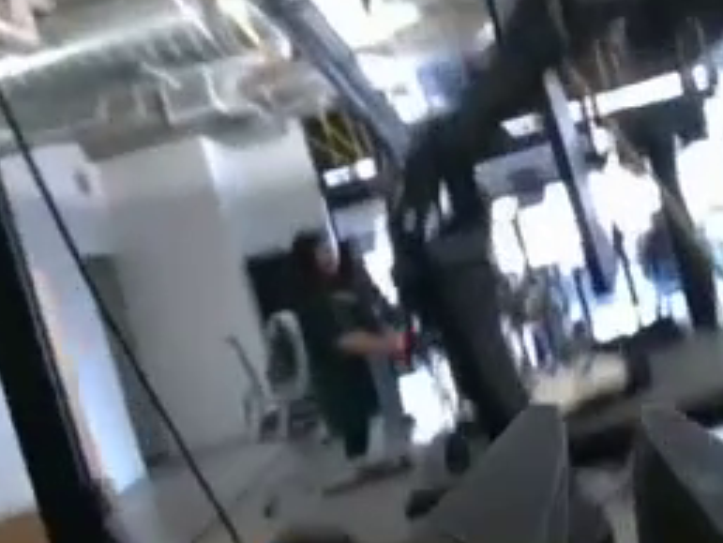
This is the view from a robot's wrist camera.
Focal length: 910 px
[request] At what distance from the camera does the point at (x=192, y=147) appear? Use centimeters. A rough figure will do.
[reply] 526 cm
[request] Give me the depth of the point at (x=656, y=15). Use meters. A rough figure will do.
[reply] 0.49 m
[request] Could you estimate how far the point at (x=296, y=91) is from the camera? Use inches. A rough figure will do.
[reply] 202 in
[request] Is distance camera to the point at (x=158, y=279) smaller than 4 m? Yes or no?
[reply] no
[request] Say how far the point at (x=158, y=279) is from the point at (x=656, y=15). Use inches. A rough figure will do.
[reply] 196 in
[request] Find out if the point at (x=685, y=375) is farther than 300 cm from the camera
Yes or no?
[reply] no
